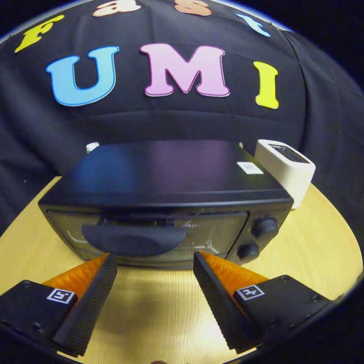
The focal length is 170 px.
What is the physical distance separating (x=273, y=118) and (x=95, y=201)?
0.937 m

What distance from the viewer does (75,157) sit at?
0.671 m

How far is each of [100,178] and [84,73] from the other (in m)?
0.662

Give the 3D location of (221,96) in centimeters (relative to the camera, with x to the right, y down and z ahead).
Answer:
(19.7, -44.6, 64.4)

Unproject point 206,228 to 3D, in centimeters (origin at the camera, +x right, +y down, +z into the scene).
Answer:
(2.9, 6.0, 18.2)

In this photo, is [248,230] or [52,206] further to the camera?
[248,230]

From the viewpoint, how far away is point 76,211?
160 mm

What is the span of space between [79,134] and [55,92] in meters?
0.284

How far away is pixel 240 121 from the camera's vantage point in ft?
2.379

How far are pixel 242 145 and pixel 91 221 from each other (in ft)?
2.653

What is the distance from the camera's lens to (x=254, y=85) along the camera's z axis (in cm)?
62.5

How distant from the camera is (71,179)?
204 mm

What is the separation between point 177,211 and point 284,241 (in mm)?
312

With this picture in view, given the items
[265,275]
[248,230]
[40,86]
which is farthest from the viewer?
[40,86]

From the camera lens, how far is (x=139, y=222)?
16.8cm

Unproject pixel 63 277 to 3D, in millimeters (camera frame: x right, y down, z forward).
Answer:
(-80, 78, 75)

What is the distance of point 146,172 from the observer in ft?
0.727

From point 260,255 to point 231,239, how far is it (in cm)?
16.1

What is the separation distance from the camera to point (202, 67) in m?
0.555

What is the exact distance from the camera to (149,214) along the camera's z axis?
16.5 cm

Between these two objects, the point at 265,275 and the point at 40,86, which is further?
the point at 40,86

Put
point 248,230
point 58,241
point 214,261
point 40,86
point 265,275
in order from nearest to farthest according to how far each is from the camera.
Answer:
point 214,261 → point 248,230 → point 265,275 → point 58,241 → point 40,86
